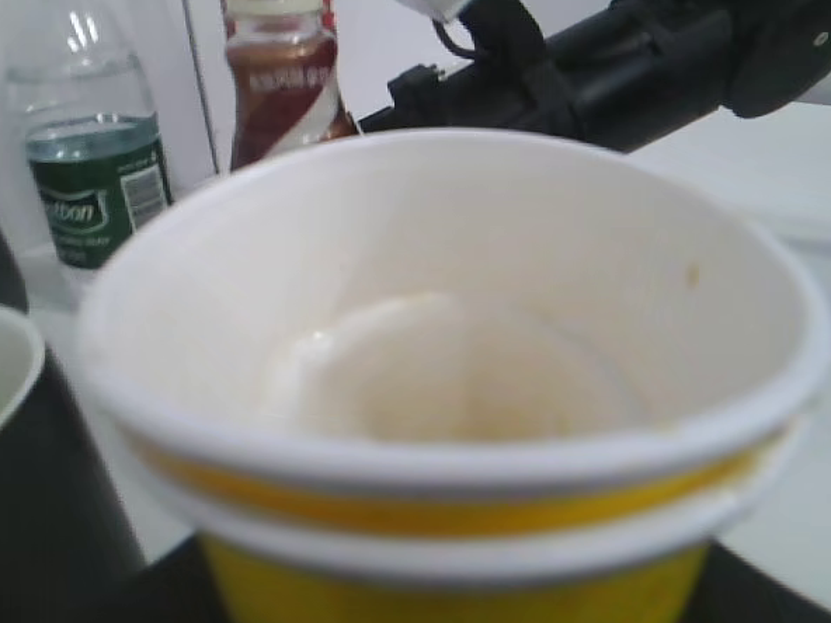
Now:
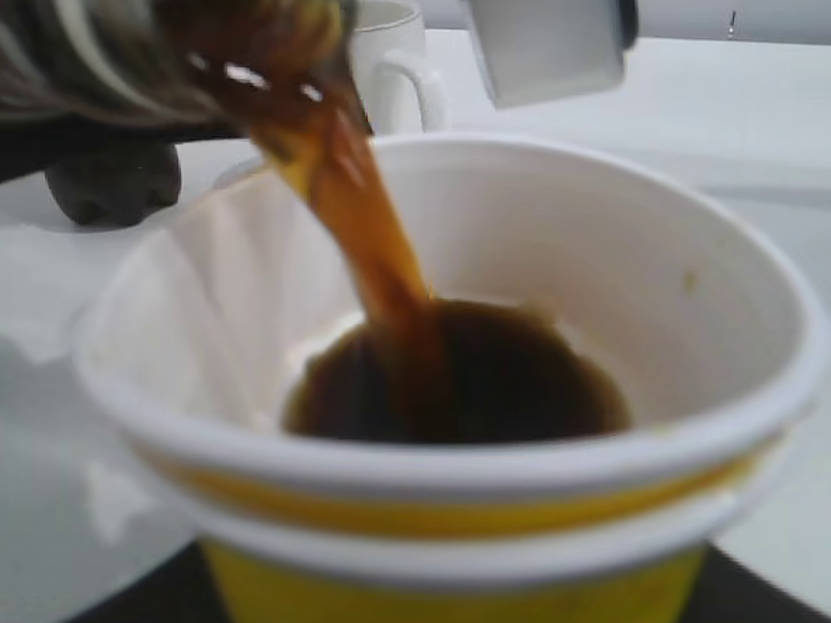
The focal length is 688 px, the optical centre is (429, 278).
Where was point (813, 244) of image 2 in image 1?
out of view
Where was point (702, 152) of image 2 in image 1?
[815, 212]
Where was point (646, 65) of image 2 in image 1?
[771, 128]
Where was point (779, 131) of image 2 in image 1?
out of view
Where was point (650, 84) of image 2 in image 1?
[773, 147]
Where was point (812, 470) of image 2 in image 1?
out of view
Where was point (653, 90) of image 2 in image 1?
[775, 152]
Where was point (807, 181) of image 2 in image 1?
out of view
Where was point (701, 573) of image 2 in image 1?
on the gripper
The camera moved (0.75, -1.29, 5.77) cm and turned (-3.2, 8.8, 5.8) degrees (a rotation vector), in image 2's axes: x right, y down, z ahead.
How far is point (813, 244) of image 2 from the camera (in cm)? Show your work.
Match in image 1: out of view, so can't triangulate
Estimated depth ≈ 28.7 cm
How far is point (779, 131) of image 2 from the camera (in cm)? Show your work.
Match in image 1: out of view, so can't triangulate
Estimated depth ≈ 39.0 cm
